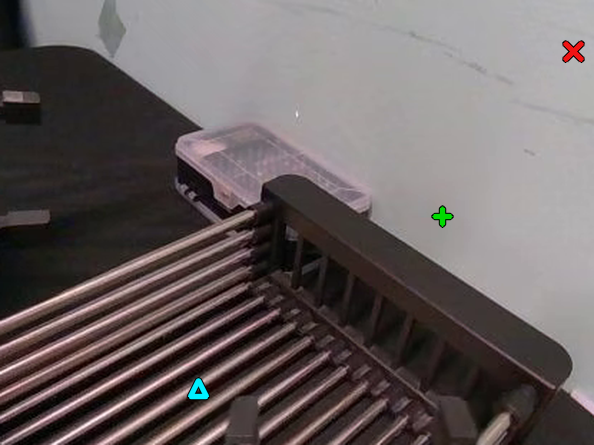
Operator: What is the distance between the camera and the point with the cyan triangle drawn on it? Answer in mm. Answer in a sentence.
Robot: Seen from the camera, the point with the cyan triangle drawn on it lies at a depth of 330 millimeters.
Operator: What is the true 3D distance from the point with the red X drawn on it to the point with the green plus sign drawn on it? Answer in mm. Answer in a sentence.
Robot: The real-world distance between the point with the red X drawn on it and the point with the green plus sign drawn on it is approximately 145 millimeters.
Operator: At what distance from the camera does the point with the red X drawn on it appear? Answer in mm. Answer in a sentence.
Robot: The point with the red X drawn on it appears at a camera distance of 300 millimeters.
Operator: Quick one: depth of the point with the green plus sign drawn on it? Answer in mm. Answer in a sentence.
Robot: The depth of the point with the green plus sign drawn on it is 407 millimeters.
